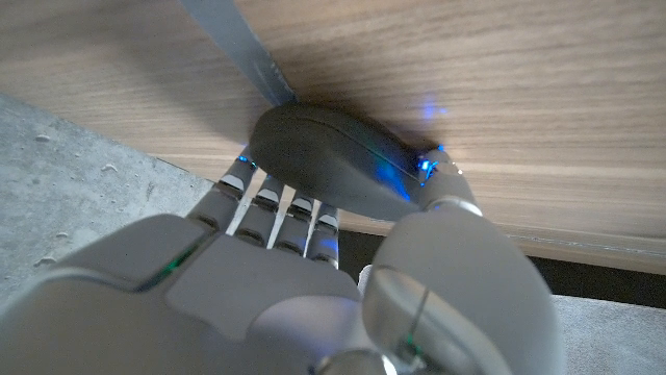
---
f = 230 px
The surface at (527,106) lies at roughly 0.095 m from the camera.
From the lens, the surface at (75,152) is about 0.208 m away.
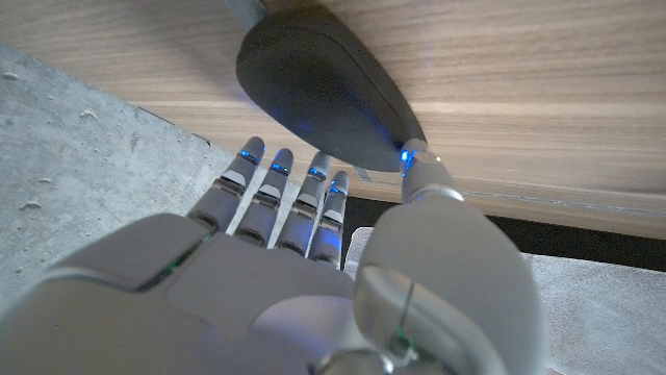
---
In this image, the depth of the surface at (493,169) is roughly 0.245 m.
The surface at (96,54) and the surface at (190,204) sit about 0.211 m from each other.
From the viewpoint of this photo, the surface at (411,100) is 0.148 m away.
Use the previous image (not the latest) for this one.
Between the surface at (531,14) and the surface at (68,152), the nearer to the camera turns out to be the surface at (531,14).
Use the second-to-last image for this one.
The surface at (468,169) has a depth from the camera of 0.157 m.
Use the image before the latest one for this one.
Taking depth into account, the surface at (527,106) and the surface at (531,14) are 0.043 m apart.
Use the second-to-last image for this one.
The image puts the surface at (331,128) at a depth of 0.101 m.
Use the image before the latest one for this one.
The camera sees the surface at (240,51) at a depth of 0.093 m.
